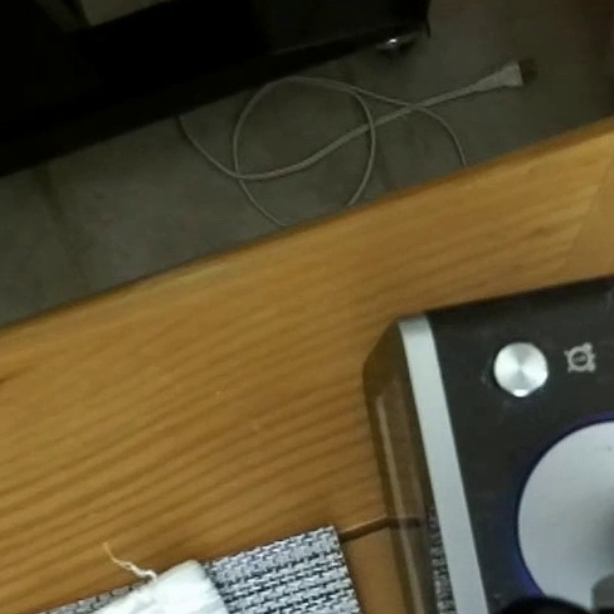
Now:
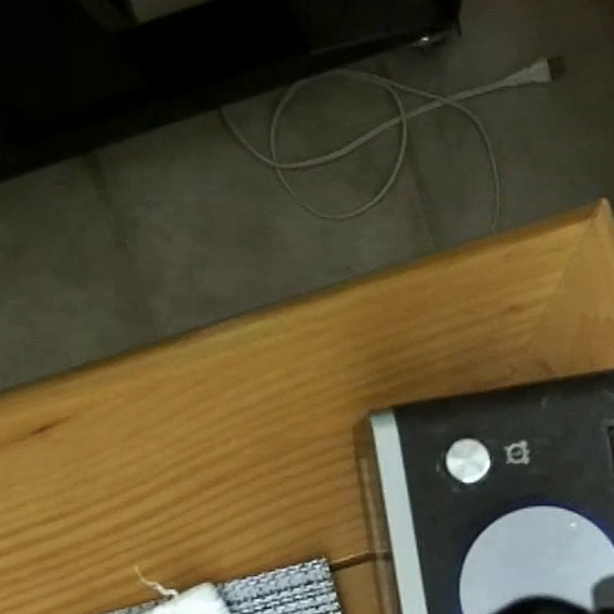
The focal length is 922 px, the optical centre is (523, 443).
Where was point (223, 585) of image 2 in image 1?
[211, 564]
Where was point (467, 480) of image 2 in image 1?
[521, 392]
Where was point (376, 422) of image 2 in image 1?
[406, 329]
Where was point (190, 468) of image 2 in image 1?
[168, 427]
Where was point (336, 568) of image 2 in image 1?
[347, 537]
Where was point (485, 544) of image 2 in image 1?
[547, 469]
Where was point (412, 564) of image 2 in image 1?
[456, 500]
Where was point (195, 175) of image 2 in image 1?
[153, 190]
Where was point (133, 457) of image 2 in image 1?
[99, 416]
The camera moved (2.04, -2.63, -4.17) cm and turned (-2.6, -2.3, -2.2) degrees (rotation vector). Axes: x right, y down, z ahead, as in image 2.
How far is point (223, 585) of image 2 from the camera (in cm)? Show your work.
Match in image 1: (211, 564)
Lens distortion: small
With the camera's turn undone = (211, 564) rotated by (2.6, 2.3, 2.2) degrees = (250, 509)
Parallax in y = 509 − 585 = -76 px
Pixels from centre = 509 − 443 = 66 px
Depth = (focal length × move down − pixels from centre × move ahead) / parallax = (922 × (-2.63) − 66 × (-4.17)) / (-76) = (-2424.86 − (-275.22)) / (-76) = -2149.64 / (-76) = 28.3 cm
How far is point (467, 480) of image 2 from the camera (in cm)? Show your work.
Match in image 1: (521, 392)
Lens distortion: small
With the camera's turn undone = (521, 392) rotated by (2.6, 2.3, 2.2) degrees = (561, 351)
Parallax in y = 351 − 480 = -129 px
Pixels from centre = 351 − 443 = -92 px
Depth = (focal length × move down − pixels from centre × move ahead) / parallax = (922 × (-2.63) − (-92) × (-4.17)) / (-129) = (-2424.86 − 383.64) / (-129) = -2808.5 / (-129) = 21.8 cm
